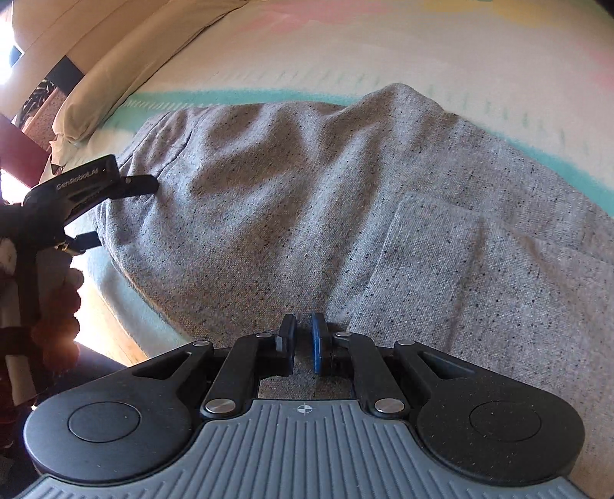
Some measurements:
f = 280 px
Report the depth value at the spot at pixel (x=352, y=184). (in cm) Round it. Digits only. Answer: 19
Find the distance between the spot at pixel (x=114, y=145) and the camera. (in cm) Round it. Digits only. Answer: 41
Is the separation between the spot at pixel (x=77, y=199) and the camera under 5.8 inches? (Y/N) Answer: N
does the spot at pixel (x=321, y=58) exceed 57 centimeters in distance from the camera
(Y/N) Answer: N
